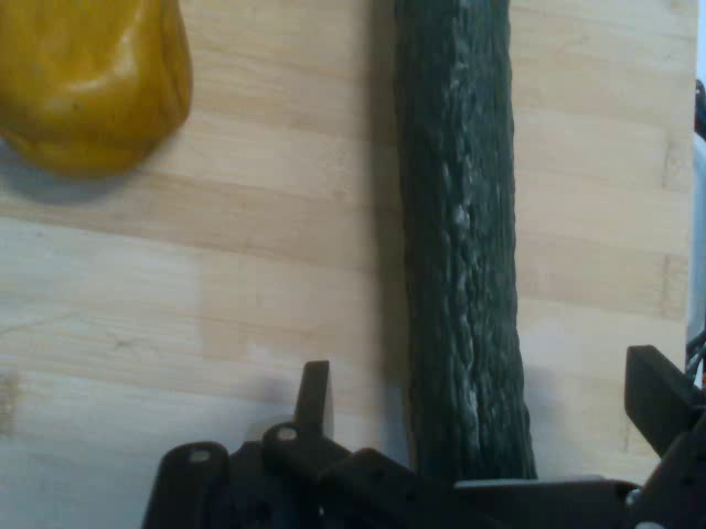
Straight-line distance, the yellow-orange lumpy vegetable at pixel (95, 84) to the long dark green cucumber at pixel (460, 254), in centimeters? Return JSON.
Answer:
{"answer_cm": 11.2}
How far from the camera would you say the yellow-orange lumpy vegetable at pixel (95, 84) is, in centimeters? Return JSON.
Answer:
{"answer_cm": 18.2}
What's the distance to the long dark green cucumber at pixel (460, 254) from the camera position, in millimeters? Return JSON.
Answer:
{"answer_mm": 196}
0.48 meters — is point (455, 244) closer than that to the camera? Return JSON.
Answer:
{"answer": true}
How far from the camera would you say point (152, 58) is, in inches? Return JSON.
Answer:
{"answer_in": 7.5}
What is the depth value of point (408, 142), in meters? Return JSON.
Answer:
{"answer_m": 0.209}
